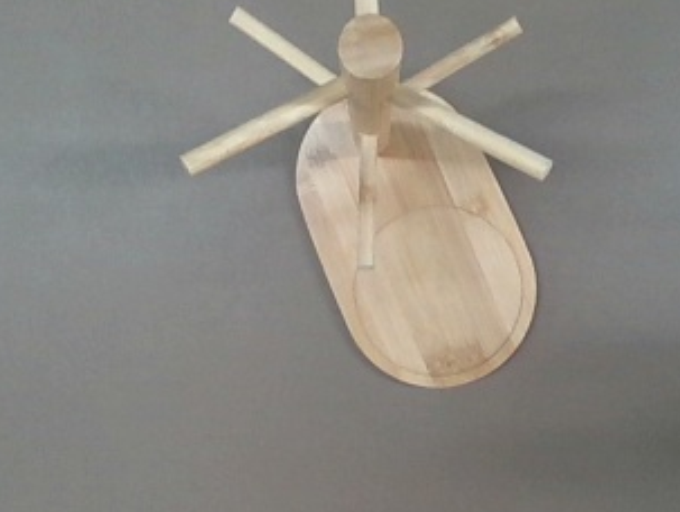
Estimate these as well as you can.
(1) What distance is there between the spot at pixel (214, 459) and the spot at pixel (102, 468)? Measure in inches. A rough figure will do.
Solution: distance from the spot at pixel (214, 459) to the spot at pixel (102, 468) is roughly 3 in
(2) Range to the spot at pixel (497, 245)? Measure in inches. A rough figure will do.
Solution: The spot at pixel (497, 245) is at a depth of 24 in.
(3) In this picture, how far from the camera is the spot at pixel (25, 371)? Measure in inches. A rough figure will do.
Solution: From the lens, the spot at pixel (25, 371) is about 25 in away.
